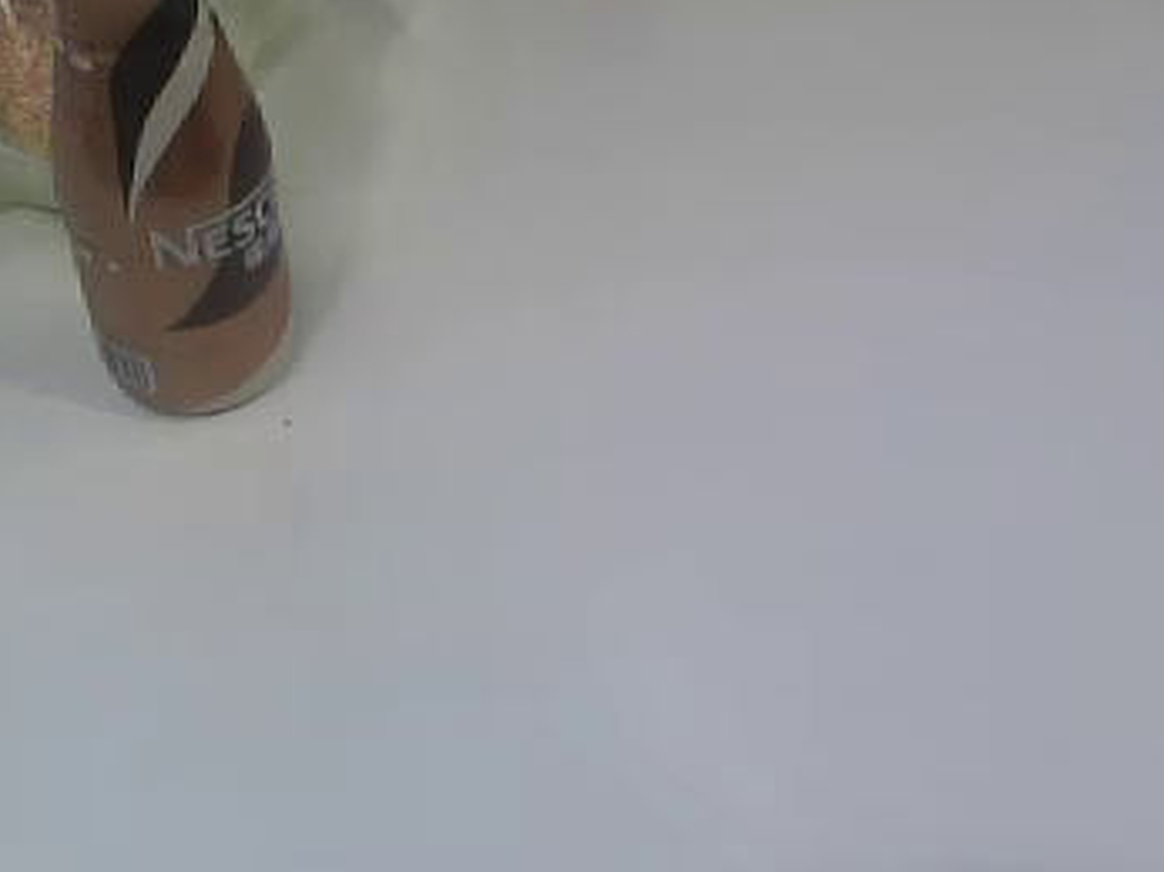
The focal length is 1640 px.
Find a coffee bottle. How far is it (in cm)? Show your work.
Position in the image: (162, 145)
Opposite edges: (51, 157), (264, 126)
Span in pixels = sqrt((264 - 51)^2 + (157 - 126)^2) = 215 px
Actual span: about 5.4 cm
Depth = focal length * actual span / span in pixels = 1640 * 5.4 / 215 = 41.2 cm
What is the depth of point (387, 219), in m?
0.518
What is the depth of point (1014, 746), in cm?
38.0
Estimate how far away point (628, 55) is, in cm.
56.1
